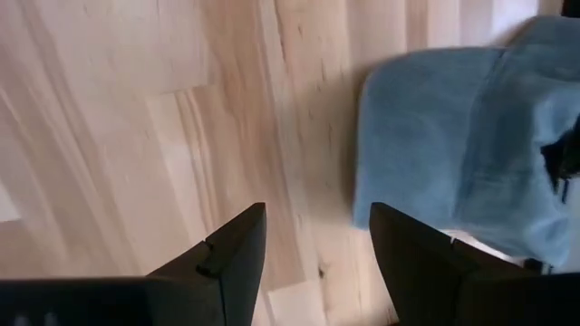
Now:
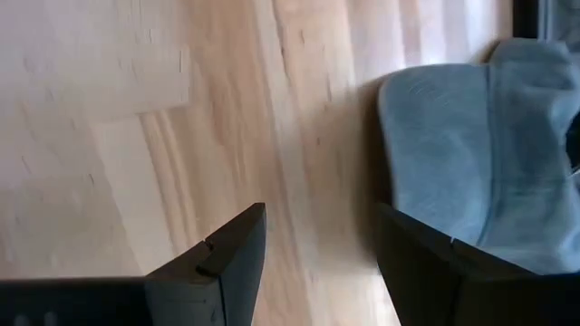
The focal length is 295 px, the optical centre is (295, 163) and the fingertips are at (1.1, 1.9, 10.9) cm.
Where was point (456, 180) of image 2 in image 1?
[423, 161]
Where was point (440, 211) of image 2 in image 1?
[405, 186]
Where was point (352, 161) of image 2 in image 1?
[342, 132]
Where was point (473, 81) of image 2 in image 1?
[475, 66]
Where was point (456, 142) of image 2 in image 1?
[431, 127]
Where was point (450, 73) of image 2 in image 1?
[451, 59]
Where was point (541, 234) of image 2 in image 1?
[507, 217]
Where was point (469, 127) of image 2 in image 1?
[450, 113]
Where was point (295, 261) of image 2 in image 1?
[287, 204]
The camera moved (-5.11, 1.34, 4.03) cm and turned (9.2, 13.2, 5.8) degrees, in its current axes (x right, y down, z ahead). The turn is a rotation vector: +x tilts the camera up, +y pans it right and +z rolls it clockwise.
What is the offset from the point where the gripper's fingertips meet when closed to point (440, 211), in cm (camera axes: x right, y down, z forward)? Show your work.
Same point in image 1: (405, 186)
Lens distortion: small
Without the rotation = (405, 186) rotated by (-9.2, -13.2, -5.8) degrees = (338, 224)
Shift in x = 338 - 440 = -102 px
Pixels from centre = 338 - 295 = 43 px
Depth = (focal length * move right - pixels from centre * move ahead) / shift = (295 * (-5.11) - 43 * 4.03) / (-102) = (-1507.45 - 173.29) / (-102) = -1680.74 / (-102) = 16.5 cm
Right of the camera = (x - centre x) * depth / focal length = (440 - 295) * 16.5 / 295 = 8.1 cm
Down from the camera = (y - centre y) * depth / focal length = (211 - 163) * 16.5 / 295 = 2.7 cm
From the fingertips = (right, down, depth) - fingertips = (8.1, 2.7, 16.5) - (1.1, 1.9, 10.9) = (7.0, 0.8, 5.6) cm
Between the fingers? no
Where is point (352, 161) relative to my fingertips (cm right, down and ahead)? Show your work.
Same point in image 1: (342, 132)
Lens distortion: small
Without the rotation = (342, 132) rotated by (-9.2, -13.2, -5.8) degrees = (273, 179)
Shift in x = 273 - 352 = -79 px
Pixels from centre = 273 - 295 = -22 px
Depth = (focal length * move right - pixels from centre * move ahead) / shift = (295 * (-5.11) - (-22) * 4.03) / (-79) = (-1507.45 - (-88.66)) / (-79) = -1418.79 / (-79) = 18.0 cm
Right of the camera = (x - centre x) * depth / focal length = (352 - 295) * 18.0 / 295 = 3.5 cm
Down from the camera = (y - centre y) * depth / focal length = (161 - 163) * 18.0 / 295 = -0.1 cm
From the fingertips = (right, down, depth) - fingertips = (3.5, -0.1, 18.0) - (1.1, 1.9, 10.9) = (2.4, -2.0, 7.1) cm
Between the fingers? no
